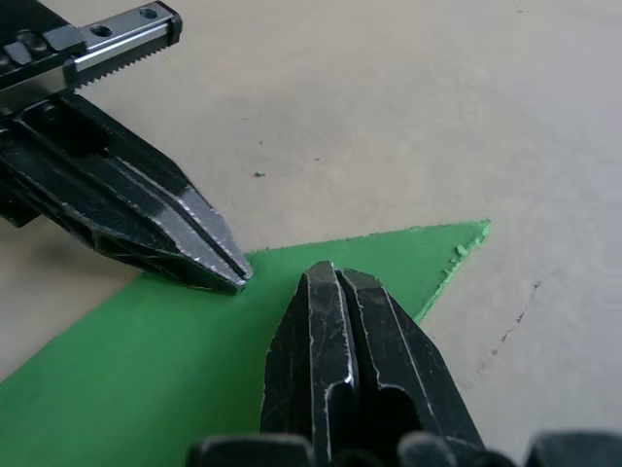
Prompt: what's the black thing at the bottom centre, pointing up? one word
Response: Gripper

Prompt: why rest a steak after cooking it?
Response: So it keeps its juices.

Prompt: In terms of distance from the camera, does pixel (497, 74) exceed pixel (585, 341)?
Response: Yes.

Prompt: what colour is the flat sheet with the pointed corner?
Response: The sheet is green.

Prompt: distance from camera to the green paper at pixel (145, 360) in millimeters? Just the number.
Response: 101

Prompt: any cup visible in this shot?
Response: No, no cup in view.

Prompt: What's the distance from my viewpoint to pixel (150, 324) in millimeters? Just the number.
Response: 109

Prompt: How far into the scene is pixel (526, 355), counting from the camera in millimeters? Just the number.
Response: 94

